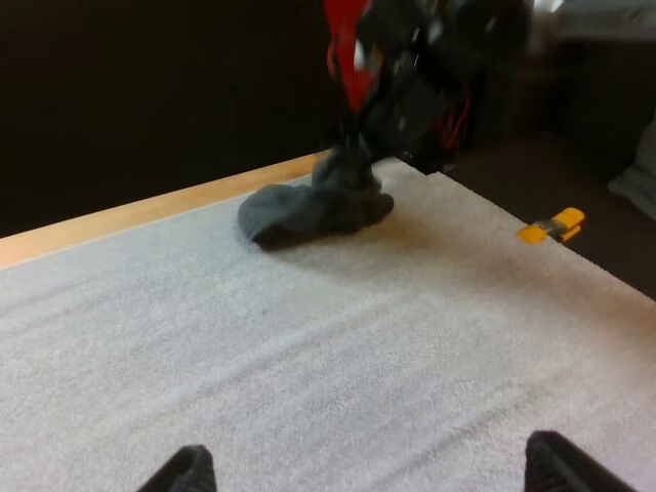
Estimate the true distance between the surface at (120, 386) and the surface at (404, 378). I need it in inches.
9 inches
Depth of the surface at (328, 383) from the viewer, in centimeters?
54 centimeters
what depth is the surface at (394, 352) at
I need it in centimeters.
58 centimeters
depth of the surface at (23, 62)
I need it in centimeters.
85 centimeters
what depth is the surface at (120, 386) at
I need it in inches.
20 inches
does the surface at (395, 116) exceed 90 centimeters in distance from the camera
no
